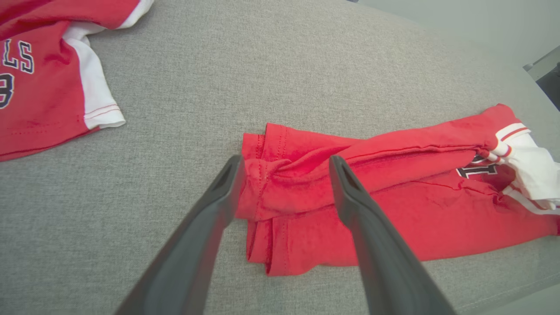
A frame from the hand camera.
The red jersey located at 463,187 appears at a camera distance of 22 centimeters.
